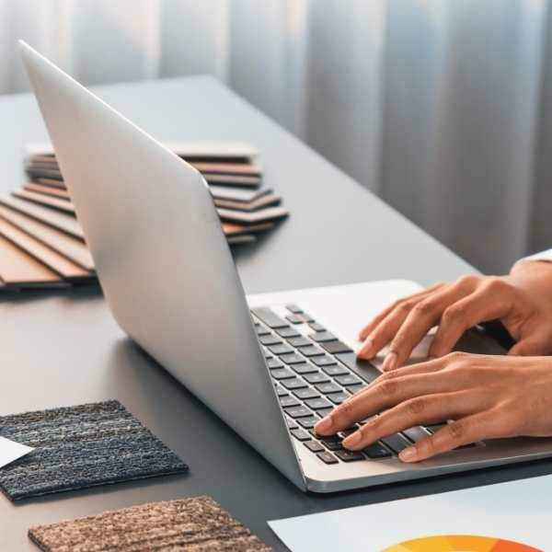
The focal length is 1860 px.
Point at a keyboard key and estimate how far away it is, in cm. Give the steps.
Position in the image: (359, 366)
Edges: (336, 354), (377, 377)
Span in pixels = sqrt((377 - 336)^2 + (377 - 354)^2) = 47 px
Physical span: about 3.2 cm
Distance = focal length * physical span / span in pixels = 1860 * 3.2 / 47 = 126.6 cm
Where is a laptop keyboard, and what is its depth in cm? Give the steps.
Position in the image: (319, 384)
Edges: (258, 308), (380, 457)
Span in pixels = sqrt((380 - 258)^2 + (457 - 308)^2) = 193 px
Physical span: about 12.7 cm
Distance = focal length * physical span / span in pixels = 1860 * 12.7 / 193 = 122.4 cm
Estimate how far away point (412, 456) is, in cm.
109.4
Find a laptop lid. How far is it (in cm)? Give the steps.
Position in the image: (163, 258)
Edges: (27, 45), (299, 487)
Span in pixels = sqrt((299 - 27)^2 + (487 - 45)^2) = 519 px
Physical span: about 32.2 cm
Distance = focal length * physical span / span in pixels = 1860 * 32.2 / 519 = 115.4 cm
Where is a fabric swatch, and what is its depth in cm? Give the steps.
Position in the image: (152, 530)
Edges: (28, 534), (268, 546)
Span in pixels = sqrt((268 - 28)^2 + (546 - 534)^2) = 240 px
Physical span: about 13.2 cm
Distance = focal length * physical span / span in pixels = 1860 * 13.2 / 240 = 102.3 cm
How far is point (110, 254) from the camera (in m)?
1.279
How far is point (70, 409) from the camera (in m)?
1.180
